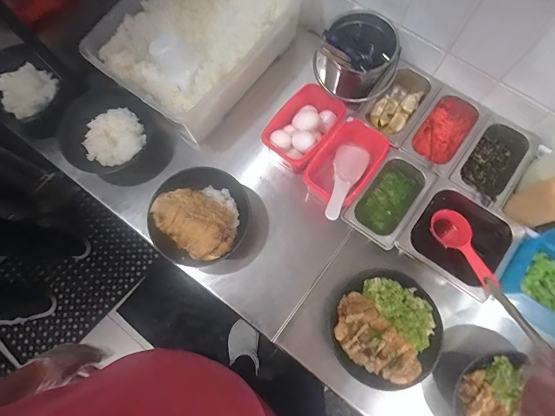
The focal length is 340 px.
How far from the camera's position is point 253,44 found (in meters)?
0.648

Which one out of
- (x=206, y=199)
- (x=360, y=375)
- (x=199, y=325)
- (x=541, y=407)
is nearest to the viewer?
(x=541, y=407)

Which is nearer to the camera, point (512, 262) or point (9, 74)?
point (512, 262)

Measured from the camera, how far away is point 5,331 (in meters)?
1.367

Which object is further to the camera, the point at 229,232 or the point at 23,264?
the point at 23,264

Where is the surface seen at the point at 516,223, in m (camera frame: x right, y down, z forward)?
(0.424, 0.027, 0.612)

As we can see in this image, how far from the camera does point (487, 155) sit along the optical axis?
0.691 meters

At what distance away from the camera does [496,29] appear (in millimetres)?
545

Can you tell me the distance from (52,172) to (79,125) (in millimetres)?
705

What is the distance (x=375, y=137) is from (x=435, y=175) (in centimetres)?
13.2

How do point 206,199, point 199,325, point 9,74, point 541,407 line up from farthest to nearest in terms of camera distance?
1. point 199,325
2. point 9,74
3. point 206,199
4. point 541,407

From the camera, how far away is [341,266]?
67.8 cm

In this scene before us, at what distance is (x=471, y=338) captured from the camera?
60.9cm

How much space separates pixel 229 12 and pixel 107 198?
459 mm

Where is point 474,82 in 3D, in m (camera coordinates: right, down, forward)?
(0.369, -0.234, 0.643)

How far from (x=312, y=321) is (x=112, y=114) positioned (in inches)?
22.60

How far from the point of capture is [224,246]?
24.31 inches

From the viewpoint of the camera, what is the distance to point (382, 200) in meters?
0.685

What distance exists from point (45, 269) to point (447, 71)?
160.9 cm

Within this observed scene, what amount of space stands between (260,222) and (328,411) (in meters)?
0.917

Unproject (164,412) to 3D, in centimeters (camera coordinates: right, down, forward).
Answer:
(-10.1, 18.4, 30.9)

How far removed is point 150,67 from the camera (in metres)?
0.710

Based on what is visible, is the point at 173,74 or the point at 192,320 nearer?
the point at 173,74
